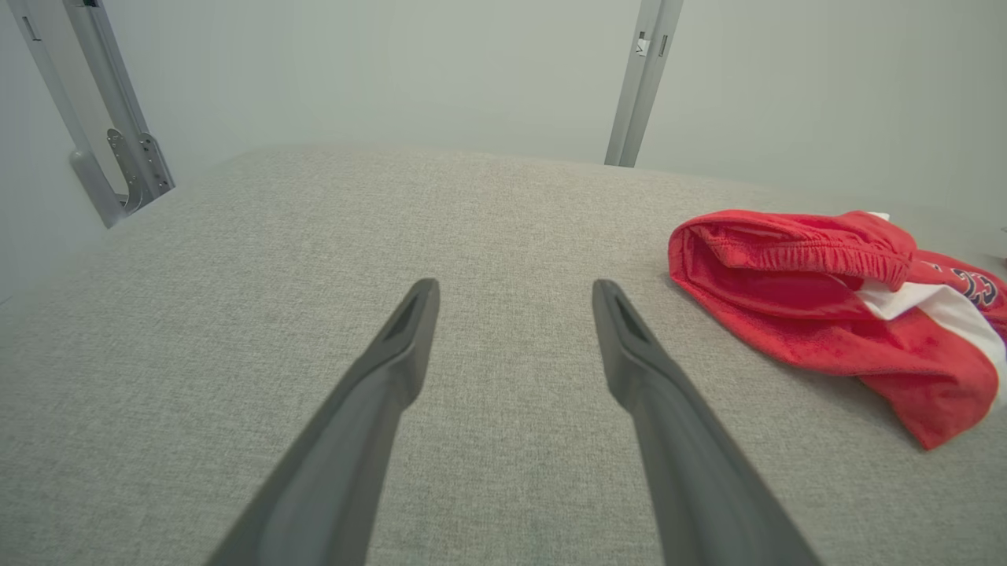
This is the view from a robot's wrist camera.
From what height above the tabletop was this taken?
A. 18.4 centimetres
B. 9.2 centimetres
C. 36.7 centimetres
A. 18.4 centimetres
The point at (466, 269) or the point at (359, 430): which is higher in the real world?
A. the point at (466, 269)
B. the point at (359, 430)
B. the point at (359, 430)
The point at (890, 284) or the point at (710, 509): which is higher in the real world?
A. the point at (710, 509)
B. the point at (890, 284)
A. the point at (710, 509)
